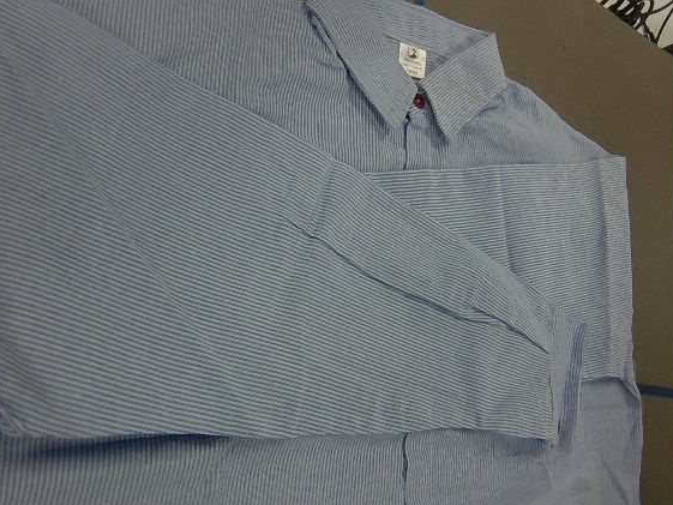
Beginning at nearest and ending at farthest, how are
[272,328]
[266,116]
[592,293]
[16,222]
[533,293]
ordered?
[16,222] → [272,328] → [266,116] → [533,293] → [592,293]

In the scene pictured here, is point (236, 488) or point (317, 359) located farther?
point (317, 359)

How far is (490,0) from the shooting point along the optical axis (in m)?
0.503

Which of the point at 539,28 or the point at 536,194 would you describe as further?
the point at 539,28

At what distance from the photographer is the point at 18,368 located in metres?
0.254

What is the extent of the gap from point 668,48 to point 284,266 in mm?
792

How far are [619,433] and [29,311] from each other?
500mm

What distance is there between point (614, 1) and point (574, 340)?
1.685 ft

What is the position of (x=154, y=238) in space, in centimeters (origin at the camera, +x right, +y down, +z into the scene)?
(-10.2, -0.8, 31.1)

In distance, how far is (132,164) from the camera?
1.019ft

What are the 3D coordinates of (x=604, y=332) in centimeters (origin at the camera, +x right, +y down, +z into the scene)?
(24.3, 7.3, 50.7)

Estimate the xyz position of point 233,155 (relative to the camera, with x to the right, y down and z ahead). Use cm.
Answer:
(-6.4, -6.0, 34.4)

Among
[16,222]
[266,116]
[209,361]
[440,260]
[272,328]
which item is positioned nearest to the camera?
[16,222]

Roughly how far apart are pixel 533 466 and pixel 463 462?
0.075m

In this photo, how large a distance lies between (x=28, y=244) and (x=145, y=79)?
11.2cm

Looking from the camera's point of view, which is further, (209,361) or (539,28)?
(539,28)

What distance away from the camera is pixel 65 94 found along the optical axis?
29.5cm

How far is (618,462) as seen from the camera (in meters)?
0.512

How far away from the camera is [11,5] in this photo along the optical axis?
28.6 cm

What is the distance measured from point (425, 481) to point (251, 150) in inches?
10.05

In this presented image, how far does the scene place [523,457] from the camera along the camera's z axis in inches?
17.47

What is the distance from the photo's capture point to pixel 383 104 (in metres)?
0.406

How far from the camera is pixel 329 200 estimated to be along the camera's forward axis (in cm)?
37.5
